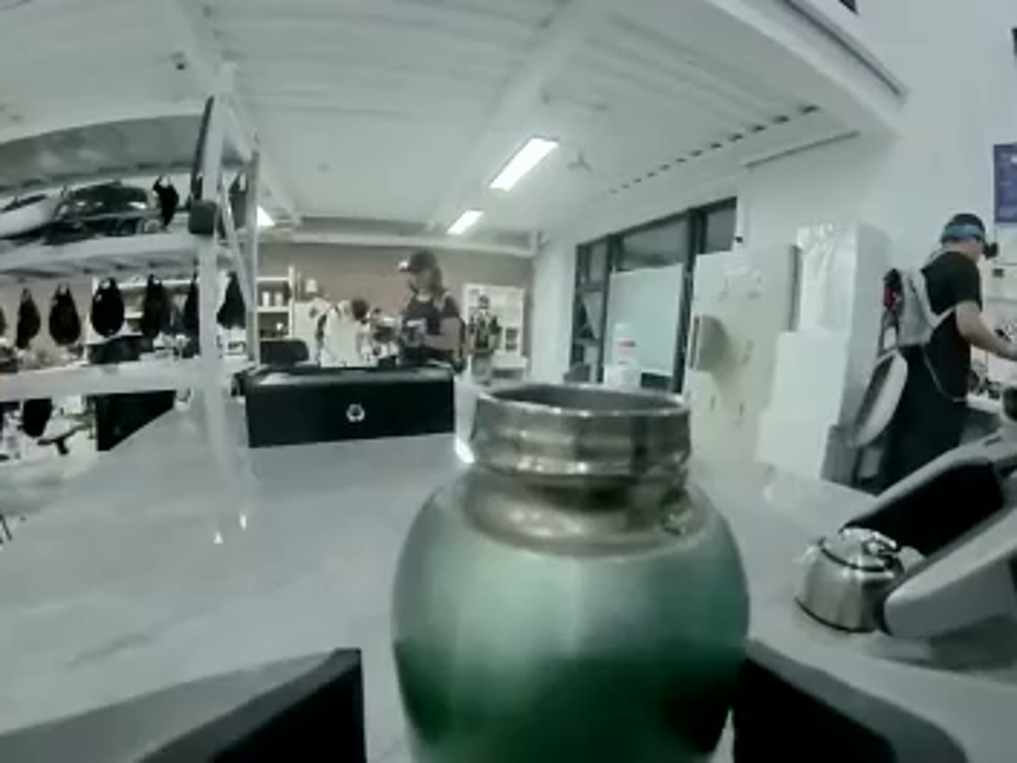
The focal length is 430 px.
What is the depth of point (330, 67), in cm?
213.4
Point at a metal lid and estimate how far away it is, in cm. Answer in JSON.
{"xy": [556, 432], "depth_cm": 8.5}
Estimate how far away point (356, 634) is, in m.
0.168
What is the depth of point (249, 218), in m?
1.473
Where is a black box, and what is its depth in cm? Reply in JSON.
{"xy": [293, 406], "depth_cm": 44.7}
